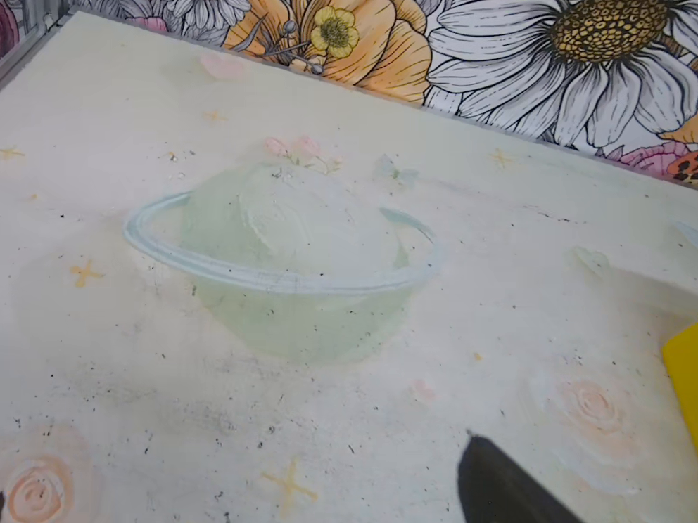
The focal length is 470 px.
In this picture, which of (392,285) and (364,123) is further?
(364,123)

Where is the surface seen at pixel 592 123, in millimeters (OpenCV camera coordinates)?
(290, -165, 664)

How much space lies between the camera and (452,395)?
0.372 meters

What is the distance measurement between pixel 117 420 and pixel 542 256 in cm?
40.3

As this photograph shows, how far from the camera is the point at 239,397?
1.003 feet

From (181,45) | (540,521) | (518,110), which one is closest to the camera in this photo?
(540,521)

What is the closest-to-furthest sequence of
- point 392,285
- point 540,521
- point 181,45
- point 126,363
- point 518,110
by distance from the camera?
point 540,521, point 126,363, point 392,285, point 181,45, point 518,110

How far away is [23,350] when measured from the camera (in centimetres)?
26.3

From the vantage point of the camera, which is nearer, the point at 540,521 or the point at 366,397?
the point at 540,521

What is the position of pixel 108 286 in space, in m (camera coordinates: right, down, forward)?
(-0.170, 0.018, 0.310)

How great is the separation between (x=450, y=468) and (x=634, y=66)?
1.634 ft

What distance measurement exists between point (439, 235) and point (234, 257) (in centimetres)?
20.1

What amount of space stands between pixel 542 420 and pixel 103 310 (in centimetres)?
31.6

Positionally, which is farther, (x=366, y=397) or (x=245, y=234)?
(x=245, y=234)

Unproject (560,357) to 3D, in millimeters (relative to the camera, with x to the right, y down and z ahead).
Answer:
(156, 67, 434)

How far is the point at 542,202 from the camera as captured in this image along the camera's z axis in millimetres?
565

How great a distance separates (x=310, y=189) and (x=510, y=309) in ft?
0.630

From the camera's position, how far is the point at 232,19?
1.797 feet

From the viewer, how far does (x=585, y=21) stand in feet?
1.868

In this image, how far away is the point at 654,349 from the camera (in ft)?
1.573

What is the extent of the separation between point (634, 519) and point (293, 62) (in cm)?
50.9

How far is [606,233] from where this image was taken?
0.569 meters

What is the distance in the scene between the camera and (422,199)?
1.626ft
